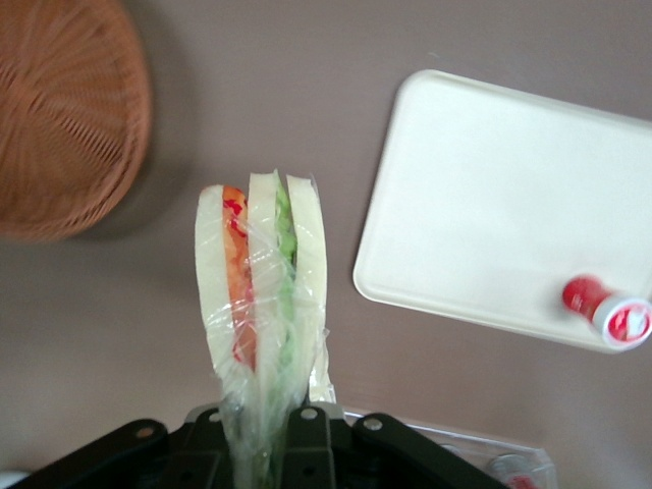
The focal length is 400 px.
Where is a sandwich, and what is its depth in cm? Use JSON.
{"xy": [263, 295], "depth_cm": 13.8}
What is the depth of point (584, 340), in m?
0.51
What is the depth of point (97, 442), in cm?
10.2
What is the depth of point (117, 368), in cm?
52.7
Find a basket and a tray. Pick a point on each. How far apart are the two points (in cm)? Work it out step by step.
Basket: pixel (61, 113), depth ≈ 41.9 cm
Tray: pixel (489, 195), depth ≈ 45.6 cm
Gap across the image ≈ 47.8 cm
Depth gap = 45.6 - 41.9 = 3.7 cm
Straight-line distance = √(gap across the image² + depth gap²) = √(47.8² + 3.7²) = 47.9 cm
